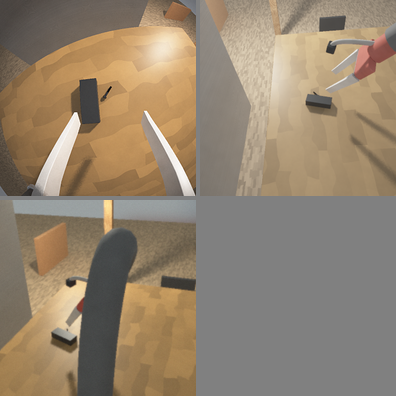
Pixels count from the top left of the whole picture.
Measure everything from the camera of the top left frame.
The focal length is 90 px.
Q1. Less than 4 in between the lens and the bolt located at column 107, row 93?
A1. nope

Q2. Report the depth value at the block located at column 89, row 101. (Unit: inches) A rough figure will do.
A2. 8 in

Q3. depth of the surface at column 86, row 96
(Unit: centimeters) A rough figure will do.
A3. 19 cm

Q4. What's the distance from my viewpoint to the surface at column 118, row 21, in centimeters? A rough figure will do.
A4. 51 cm

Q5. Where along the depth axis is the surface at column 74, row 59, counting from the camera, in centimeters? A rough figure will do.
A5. 24 cm

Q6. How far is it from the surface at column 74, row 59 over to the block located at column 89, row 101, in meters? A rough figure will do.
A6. 0.13 m

